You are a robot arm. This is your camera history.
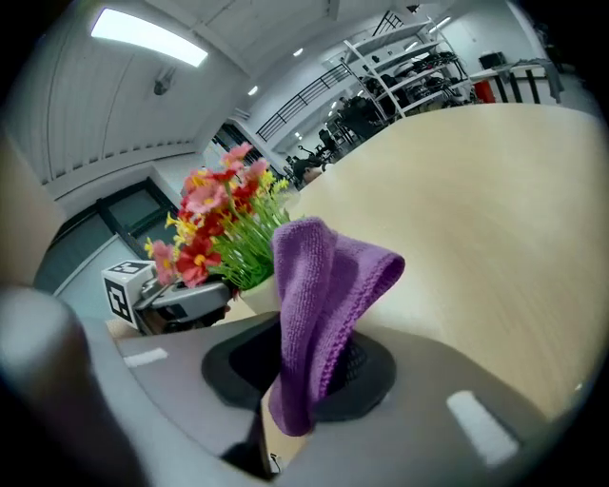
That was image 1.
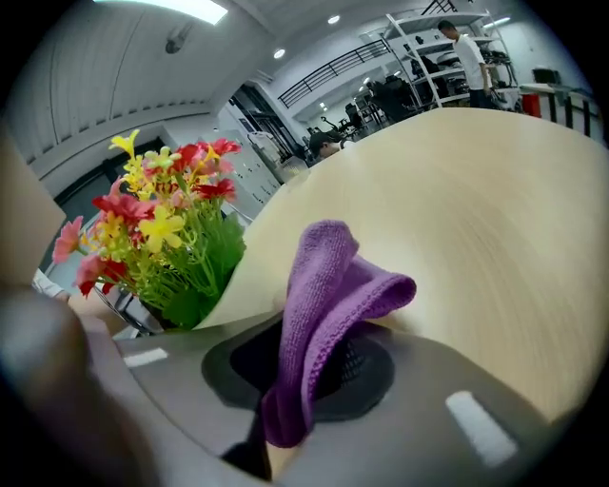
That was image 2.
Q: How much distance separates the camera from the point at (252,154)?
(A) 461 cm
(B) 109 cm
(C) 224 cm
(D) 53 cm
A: (C)
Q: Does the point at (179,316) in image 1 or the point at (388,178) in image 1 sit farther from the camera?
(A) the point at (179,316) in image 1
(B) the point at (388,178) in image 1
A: (B)
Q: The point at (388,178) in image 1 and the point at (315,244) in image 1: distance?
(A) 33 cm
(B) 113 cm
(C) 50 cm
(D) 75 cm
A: (A)
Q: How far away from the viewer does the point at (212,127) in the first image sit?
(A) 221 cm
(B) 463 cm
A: (A)
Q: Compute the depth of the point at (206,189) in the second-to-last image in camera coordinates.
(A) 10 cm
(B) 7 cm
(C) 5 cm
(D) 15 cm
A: (A)
